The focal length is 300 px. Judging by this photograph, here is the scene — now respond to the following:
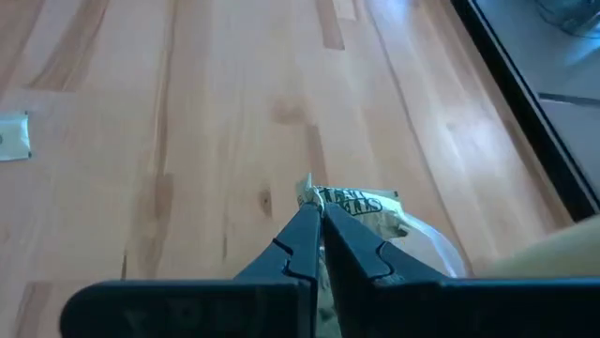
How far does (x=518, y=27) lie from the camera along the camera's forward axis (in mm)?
2302

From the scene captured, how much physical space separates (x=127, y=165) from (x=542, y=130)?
1.212 ft

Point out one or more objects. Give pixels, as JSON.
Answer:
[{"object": "packet", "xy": [355, 206]}]

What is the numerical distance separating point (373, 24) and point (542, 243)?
0.891 feet

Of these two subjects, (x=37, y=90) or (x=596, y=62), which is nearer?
(x=37, y=90)

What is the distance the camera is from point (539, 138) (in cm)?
30.2

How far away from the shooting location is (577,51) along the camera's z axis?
2.347m

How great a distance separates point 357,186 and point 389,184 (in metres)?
0.028

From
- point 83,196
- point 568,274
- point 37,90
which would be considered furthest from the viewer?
point 37,90

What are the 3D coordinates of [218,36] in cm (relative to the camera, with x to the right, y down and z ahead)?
(-7.2, -11.9, 27.6)

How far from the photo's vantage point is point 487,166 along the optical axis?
279mm

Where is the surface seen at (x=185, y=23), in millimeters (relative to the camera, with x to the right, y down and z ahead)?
(-101, -129, 273)

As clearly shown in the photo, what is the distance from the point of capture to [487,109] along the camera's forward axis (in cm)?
32.1

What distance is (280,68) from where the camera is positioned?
276mm

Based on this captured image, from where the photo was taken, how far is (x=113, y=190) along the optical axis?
7.42 inches

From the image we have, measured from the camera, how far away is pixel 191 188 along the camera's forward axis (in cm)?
20.2

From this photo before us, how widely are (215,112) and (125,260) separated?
0.119 m

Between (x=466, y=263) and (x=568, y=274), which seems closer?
(x=568, y=274)
